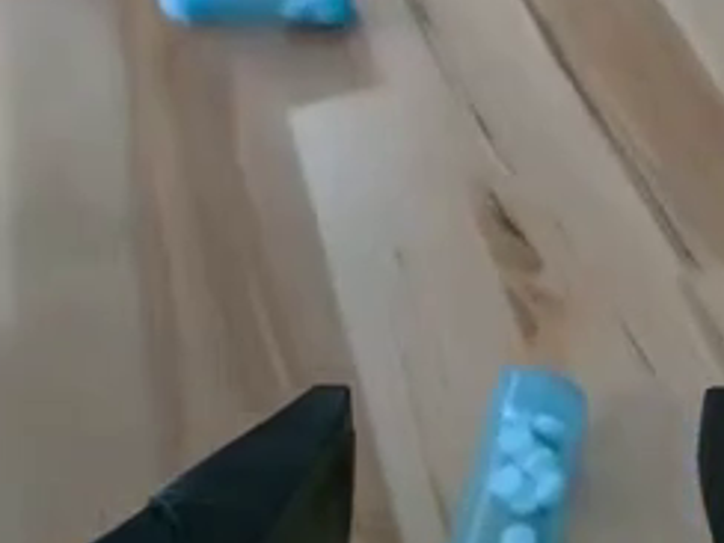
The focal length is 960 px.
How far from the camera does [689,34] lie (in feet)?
1.01

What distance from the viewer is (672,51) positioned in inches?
12.00

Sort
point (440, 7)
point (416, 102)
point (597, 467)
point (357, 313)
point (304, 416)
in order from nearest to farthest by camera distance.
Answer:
point (304, 416)
point (597, 467)
point (357, 313)
point (416, 102)
point (440, 7)

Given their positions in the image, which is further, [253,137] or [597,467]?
[253,137]

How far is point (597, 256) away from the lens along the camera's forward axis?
10.30 inches

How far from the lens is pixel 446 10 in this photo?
0.33m

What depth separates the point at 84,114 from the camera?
12.80 inches

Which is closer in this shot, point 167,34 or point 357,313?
point 357,313

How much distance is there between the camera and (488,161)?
0.29 meters

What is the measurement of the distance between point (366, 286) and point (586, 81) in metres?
0.10

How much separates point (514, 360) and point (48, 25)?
0.22m

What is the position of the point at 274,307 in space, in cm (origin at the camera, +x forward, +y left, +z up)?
(26.8, 2.3, -1.0)

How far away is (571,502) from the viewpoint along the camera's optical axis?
22.2 centimetres

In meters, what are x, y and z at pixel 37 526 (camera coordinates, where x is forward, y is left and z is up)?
(0.240, 0.077, -0.062)

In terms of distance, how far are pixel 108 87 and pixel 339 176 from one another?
9.3 cm

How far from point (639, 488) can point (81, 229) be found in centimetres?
17.7

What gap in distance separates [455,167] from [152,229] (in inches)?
3.60

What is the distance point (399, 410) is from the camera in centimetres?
24.4

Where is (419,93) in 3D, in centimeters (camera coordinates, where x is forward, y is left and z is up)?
(30.8, -1.9, 5.7)

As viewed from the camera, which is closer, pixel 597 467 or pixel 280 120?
pixel 597 467

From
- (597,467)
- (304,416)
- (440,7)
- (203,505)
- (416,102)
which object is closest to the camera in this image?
(203,505)

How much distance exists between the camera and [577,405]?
0.715 ft

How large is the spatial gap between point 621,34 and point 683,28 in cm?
2.1
